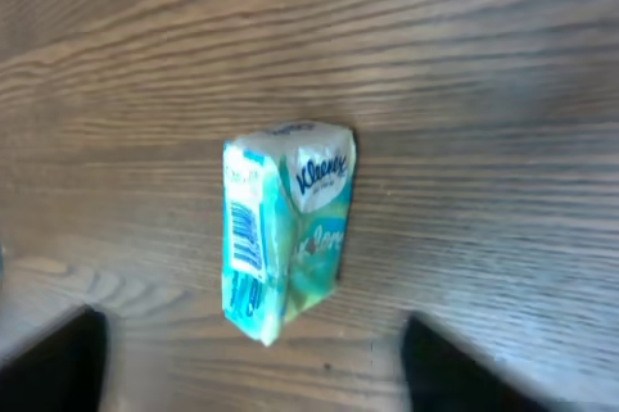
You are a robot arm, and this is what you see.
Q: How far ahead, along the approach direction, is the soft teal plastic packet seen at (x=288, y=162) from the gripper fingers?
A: about 1.8 in
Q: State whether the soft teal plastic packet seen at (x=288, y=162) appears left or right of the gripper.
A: right
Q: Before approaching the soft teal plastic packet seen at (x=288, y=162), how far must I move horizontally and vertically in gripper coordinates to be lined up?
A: right 0.5 in; up 0.8 in
